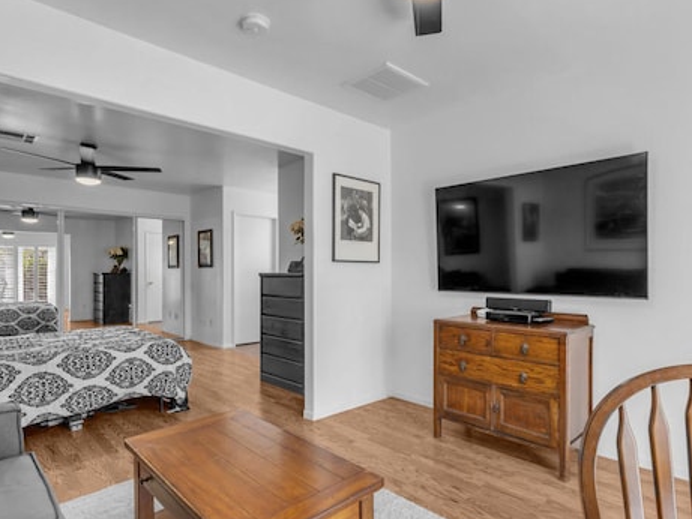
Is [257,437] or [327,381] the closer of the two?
[257,437]

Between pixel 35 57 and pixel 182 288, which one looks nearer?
pixel 35 57

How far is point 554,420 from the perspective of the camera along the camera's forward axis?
2.36m

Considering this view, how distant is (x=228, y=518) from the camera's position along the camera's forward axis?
1.25m

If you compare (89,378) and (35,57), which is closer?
(35,57)

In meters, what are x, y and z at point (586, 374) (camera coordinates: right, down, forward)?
(1.50, 0.72, 2.57)

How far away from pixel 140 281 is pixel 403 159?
17.9ft

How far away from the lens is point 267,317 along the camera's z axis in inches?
173

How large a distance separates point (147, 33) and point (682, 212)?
10.3 feet

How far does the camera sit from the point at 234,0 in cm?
223

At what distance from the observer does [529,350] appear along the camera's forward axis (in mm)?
2485

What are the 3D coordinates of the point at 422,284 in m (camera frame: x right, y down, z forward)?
(0.68, 0.22, 3.73)

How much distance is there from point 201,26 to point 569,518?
3.13 m

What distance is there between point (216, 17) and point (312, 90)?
99cm

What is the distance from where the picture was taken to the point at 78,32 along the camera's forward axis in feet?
7.90

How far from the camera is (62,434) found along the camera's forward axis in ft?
10.7

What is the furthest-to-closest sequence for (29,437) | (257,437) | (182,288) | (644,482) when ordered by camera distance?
(182,288)
(29,437)
(644,482)
(257,437)

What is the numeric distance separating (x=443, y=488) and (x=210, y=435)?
4.20 feet

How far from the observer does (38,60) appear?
229cm

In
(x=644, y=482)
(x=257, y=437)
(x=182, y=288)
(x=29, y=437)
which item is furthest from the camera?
(x=182, y=288)

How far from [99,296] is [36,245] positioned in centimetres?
138

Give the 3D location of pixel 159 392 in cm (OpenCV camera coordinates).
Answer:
(-148, 107, 357)

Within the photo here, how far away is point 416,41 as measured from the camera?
8.29 feet
